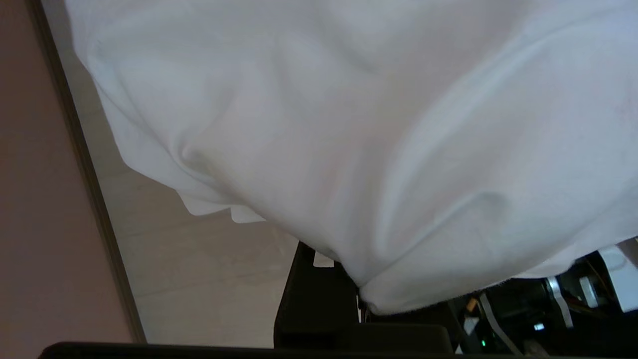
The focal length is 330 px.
Prompt: Find the distance between the point at (x=168, y=319) and the camera. (Unit: inches) Leave out the unit.
Response: 42.5

Prompt: Is the point at (x=503, y=298) at a shallower depth than the point at (x=166, y=306)? (yes/no)
Response: yes

Prompt: What depth does the camera see the point at (x=190, y=301) at (inches)? Leave out the unit.
Response: 41.8

Prompt: Estimate the camera's range to the point at (x=149, y=199). (Unit: inches) Leave out the unit.
Response: 40.6

Prompt: Need depth of the point at (x=168, y=197) from the camera. (Unit: inches) Leave out the unit.
Response: 40.1

Prompt: Give the depth of the point at (x=191, y=300) relative to the camera. (Unit: inches) Leave out the unit.
Response: 41.7

Prompt: Straight-line distance, the point at (x=149, y=199) to the point at (x=191, y=300) (inches)? Leave out the unit.
Response: 14.0

Prompt: What's the 3D distance the point at (x=168, y=319) to the point at (x=168, y=197) (inches)? Leave out the unit.
Response: 16.5

